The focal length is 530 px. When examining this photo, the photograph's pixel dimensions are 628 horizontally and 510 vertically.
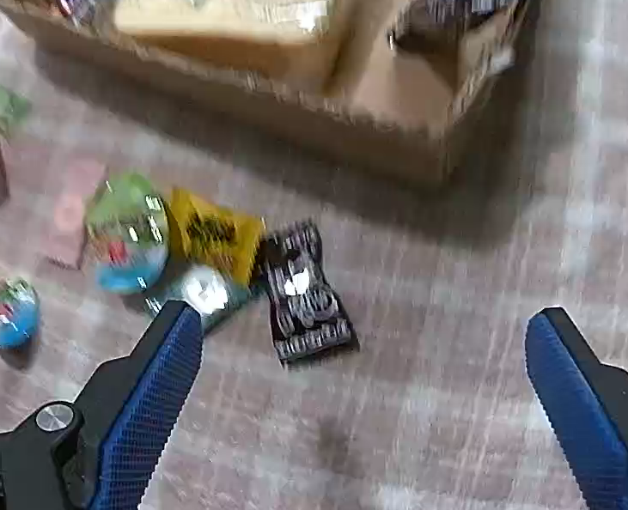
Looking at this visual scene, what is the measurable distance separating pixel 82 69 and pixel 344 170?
0.156m

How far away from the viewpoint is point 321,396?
7.69 inches

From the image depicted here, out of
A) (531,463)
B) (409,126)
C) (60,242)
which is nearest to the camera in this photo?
(409,126)

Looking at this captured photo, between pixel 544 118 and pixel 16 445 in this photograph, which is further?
pixel 544 118

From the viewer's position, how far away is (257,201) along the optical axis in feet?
0.712

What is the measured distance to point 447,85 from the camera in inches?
8.01

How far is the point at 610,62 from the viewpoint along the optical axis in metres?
0.195

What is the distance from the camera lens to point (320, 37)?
0.185m

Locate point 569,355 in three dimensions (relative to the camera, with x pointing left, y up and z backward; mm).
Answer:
(-47, -20, -91)

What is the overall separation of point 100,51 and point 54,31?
1.23 inches

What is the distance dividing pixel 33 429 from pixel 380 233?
0.152 m

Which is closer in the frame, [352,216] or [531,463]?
[531,463]

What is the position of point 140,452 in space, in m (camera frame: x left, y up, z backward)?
(0.030, -0.034, -0.083)

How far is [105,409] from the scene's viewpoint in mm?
82

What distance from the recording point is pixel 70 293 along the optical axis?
0.227 m

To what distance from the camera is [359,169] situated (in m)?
0.210

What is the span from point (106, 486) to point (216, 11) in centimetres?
18.3

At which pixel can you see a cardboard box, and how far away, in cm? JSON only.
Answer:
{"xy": [289, 112], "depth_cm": 16.7}
